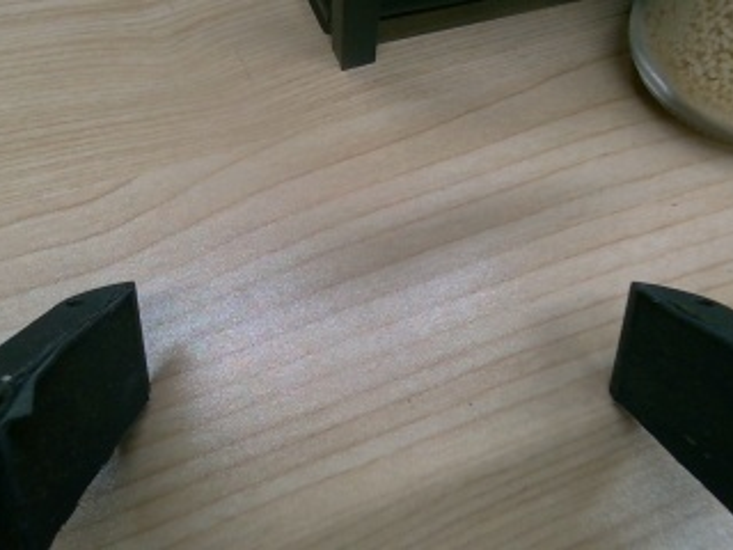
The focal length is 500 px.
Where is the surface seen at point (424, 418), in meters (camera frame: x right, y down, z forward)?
(0.014, 0.036, 0.127)

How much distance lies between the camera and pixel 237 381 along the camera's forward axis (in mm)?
127

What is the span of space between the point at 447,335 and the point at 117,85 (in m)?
0.14

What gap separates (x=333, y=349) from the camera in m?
0.13

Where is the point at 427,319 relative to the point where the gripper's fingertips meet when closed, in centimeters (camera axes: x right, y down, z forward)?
(1.5, 0.5, 2.3)

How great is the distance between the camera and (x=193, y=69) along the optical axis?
0.554ft

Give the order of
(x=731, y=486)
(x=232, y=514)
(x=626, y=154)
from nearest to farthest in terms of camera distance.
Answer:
(x=731, y=486)
(x=232, y=514)
(x=626, y=154)

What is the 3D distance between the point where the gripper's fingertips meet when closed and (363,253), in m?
0.03

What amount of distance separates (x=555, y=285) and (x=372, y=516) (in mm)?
80

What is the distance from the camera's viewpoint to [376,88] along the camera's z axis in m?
0.17

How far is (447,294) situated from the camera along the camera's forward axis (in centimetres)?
14.1

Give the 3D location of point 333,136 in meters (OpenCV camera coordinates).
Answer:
(-0.011, -0.045, 0.161)

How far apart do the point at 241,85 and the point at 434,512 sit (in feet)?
0.47

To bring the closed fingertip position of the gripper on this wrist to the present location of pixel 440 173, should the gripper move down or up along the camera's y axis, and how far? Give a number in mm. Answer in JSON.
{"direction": "up", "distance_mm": 39}

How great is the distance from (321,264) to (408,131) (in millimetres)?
56

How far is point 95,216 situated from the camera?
0.467 ft

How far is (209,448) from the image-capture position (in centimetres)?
11.9

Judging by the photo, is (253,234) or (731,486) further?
(253,234)

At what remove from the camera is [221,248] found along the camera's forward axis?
14.2 cm

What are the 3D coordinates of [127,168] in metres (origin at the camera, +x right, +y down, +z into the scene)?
(-0.075, -0.033, 0.151)

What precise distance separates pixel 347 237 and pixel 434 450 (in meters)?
0.06

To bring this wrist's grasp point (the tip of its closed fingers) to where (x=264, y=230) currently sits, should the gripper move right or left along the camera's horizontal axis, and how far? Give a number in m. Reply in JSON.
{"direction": "left", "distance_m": 0.031}

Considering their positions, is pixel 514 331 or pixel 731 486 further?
pixel 514 331

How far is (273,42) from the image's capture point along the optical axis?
7.01 inches

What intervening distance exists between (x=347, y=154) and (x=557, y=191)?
6.6 cm

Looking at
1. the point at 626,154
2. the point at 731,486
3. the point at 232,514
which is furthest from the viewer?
the point at 626,154
